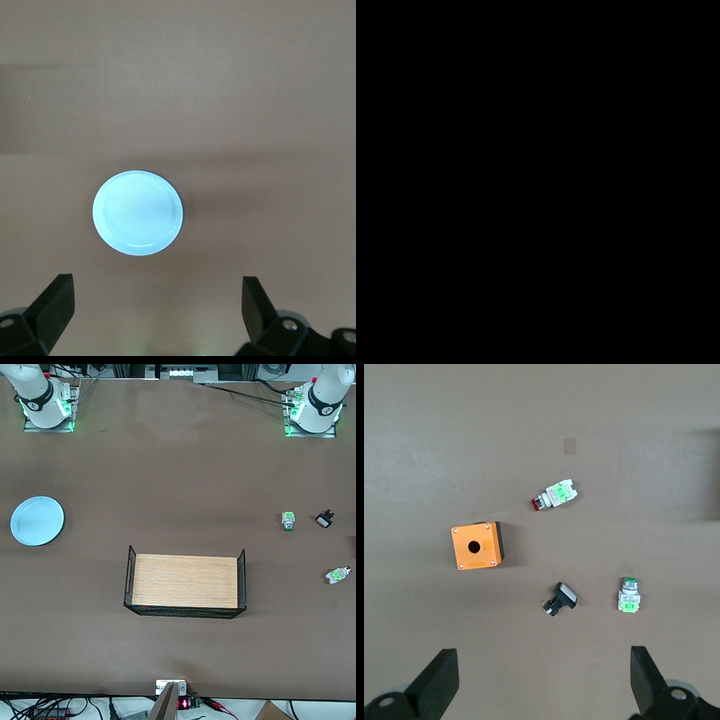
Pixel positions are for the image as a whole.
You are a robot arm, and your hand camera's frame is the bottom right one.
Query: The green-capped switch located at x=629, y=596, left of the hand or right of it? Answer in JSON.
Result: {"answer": "right"}
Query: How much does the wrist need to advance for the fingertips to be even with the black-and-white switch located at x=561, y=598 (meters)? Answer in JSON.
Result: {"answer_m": 0.384}
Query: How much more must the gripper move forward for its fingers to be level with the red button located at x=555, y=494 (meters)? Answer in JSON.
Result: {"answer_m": 0.377}
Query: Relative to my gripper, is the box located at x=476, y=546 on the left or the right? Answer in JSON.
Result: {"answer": "left"}
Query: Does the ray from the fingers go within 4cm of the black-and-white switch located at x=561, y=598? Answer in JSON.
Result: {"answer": false}
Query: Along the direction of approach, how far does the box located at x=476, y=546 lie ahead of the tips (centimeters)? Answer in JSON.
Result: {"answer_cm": 36.1}
